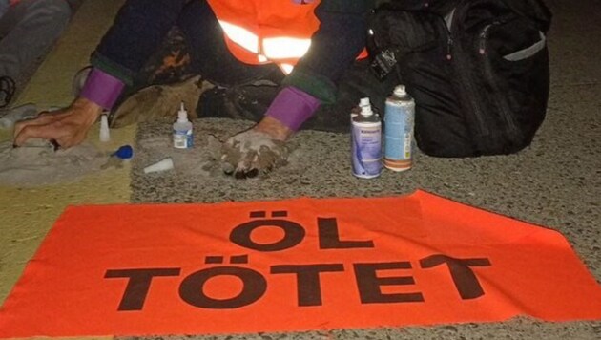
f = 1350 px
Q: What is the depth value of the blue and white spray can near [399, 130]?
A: 2.69 m
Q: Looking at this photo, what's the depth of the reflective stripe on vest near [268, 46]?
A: 2.79 m
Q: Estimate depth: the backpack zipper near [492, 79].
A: 2.69 m
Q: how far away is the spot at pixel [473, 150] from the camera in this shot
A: 2.77 m
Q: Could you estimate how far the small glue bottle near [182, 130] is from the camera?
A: 2.83 m
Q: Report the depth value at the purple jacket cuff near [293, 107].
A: 2.70 m
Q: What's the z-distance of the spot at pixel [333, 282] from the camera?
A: 2.28 m
